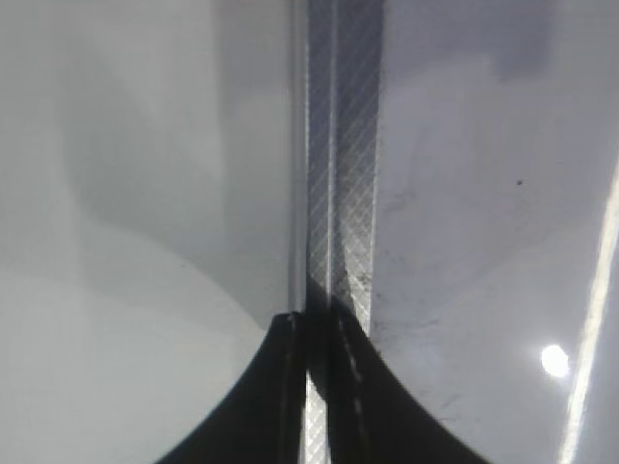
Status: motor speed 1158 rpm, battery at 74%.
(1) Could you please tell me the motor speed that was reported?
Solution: 1158 rpm
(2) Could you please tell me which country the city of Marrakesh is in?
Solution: Marrakesh is in Morocco.
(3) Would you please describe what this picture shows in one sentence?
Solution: It is a blurry close-up of pale grey surfaces with a dark, textured strip running vertically between them, dark pointed gripper tips at the bottom, and a small bright glare on the right.
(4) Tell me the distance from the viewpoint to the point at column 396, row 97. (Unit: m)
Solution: ~0.113m
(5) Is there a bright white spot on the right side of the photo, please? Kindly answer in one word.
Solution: Yes
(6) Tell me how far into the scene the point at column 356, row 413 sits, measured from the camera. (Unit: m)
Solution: ~0.079m
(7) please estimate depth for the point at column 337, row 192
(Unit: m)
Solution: ~0.114m
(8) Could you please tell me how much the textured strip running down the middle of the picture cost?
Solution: I'm sorry, but the photo can't show what the strip cost.
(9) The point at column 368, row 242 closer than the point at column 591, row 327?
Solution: yes
